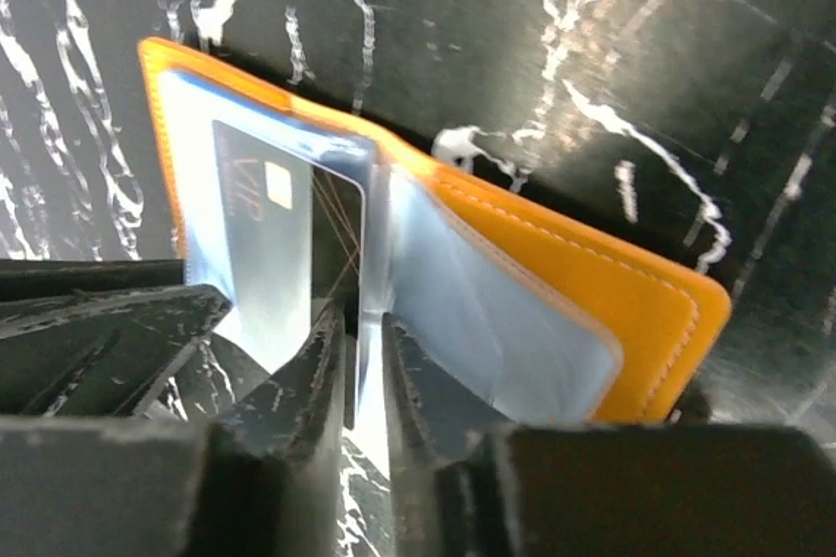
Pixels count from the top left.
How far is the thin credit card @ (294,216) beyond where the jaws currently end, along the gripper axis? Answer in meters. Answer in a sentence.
Along the gripper's pointing direction, the thin credit card @ (294,216) lies ahead of the fingertips by 0.024 meters.
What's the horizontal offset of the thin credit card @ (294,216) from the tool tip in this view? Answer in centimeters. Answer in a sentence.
The lateral offset of the thin credit card @ (294,216) from the gripper fingertips is 1.9 centimeters left.
